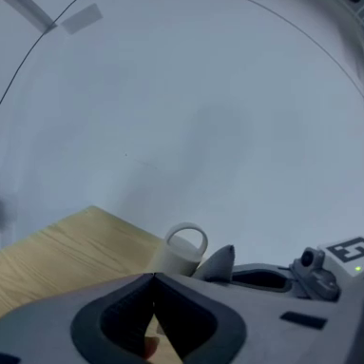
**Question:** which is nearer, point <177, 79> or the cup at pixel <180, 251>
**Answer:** The cup at pixel <180, 251>.

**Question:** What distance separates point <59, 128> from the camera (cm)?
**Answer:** 46.5 cm.

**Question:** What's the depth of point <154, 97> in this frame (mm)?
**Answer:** 497 mm.

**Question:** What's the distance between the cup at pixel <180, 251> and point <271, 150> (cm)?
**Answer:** 56.7 cm.

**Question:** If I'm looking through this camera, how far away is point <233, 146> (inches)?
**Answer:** 21.1 in.

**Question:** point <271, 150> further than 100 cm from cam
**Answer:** No.

